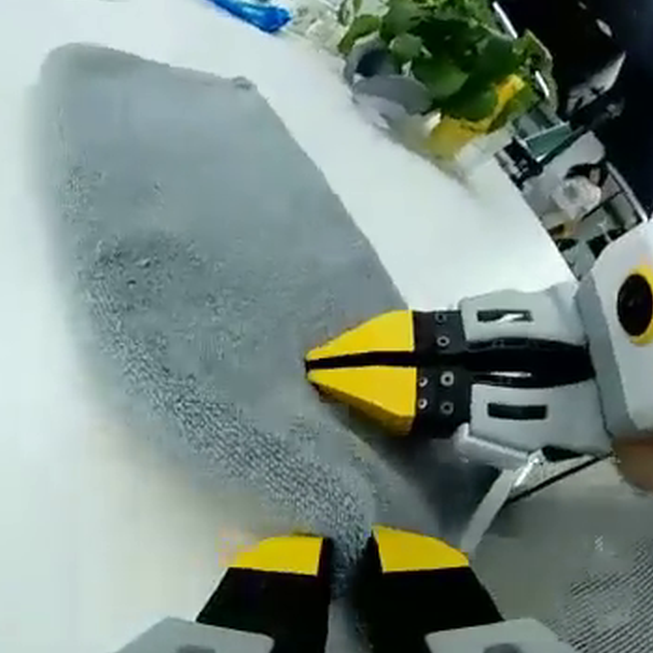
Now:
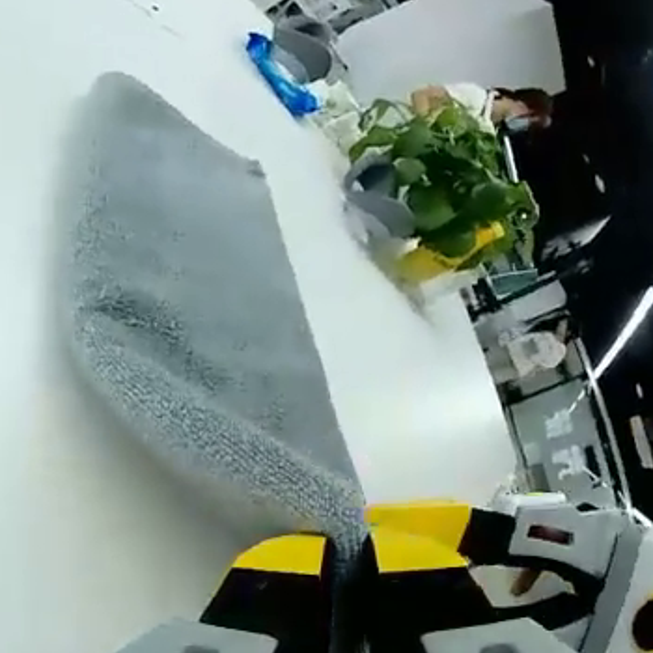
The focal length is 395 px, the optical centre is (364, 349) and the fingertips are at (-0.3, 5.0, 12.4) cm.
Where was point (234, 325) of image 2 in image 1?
[260, 230]
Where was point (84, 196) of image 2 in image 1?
[61, 165]
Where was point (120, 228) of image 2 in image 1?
[106, 177]
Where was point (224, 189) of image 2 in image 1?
[213, 109]
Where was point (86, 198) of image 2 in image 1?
[63, 165]
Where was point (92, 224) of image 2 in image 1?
[74, 184]
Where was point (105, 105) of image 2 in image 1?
[60, 76]
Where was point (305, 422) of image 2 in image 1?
[363, 306]
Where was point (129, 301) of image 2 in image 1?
[132, 244]
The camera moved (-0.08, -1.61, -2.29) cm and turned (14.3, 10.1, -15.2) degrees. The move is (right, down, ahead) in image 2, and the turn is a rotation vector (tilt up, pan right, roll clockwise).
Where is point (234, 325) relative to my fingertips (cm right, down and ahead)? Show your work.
Same point in image 1: (260, 230)
Lens distortion: too large to triangulate
Estimated depth ≈ 21.0 cm
Right of the camera ≈ -7.2 cm
Down from the camera ≈ -1.3 cm
From the fingertips = (right, down, depth) - fingertips = (-7.2, -1.3, 21.0) - (-0.3, 5.0, 12.4) = (-6.9, -6.3, 8.6) cm
If I closed now, would that point be between the fingertips? no
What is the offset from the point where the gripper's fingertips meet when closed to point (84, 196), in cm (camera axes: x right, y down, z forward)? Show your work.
Same point in image 1: (61, 165)
Lens distortion: noticeable, but triangulation still works here
Corrected for the turn = (61, 165) rotated by (-14.3, -10.1, 15.2) degrees = (29, 174)
Disparity in x = 29 - 84 = -55 px
Pixels from centre = 29 - 364 = -335 px
Depth = (focal length × move right - pixels from centre × move ahead) / disparity = (395 × (-0.08) - (-335) × (-2.29)) / (-55) = (-31.6 - 767.15) / (-55) = -798.75 / (-55) = 14.5 cm
Right of the camera ≈ -13.5 cm
Down from the camera ≈ -7.4 cm
From the fingertips = (right, down, depth) - fingertips = (-13.5, -7.4, 14.5) - (-0.3, 5.0, 12.4) = (-13.2, -12.4, 2.1) cm
If I closed now, would that point be between the fingertips? no
